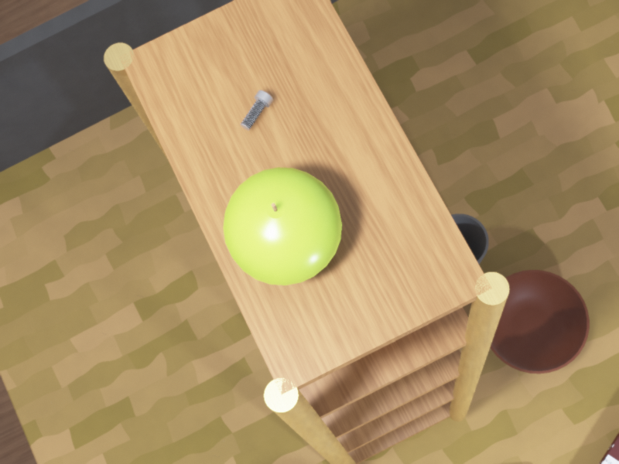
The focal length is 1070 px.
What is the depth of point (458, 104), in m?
1.439
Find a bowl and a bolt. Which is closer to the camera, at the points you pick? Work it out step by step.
Bowl: pixel (541, 323), depth ~ 134.1 cm
Bolt: pixel (257, 108), depth ~ 72.8 cm
Comparison: 72.8 < 134.1
Answer: bolt
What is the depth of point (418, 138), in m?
1.431
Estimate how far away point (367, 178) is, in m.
0.716
